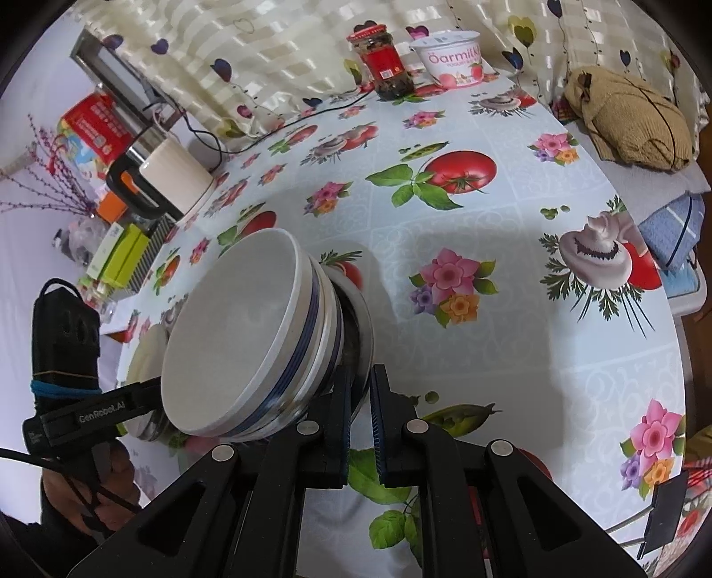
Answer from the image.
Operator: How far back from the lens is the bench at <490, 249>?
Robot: 16.8 cm.
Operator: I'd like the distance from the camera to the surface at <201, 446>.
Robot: 20.4 cm.
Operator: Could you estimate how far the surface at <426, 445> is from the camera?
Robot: 6.7 cm.
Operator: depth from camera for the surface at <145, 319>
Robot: 39.9 cm.
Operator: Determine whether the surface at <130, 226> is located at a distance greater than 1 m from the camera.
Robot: No.
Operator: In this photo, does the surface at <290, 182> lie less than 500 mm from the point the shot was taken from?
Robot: Yes.
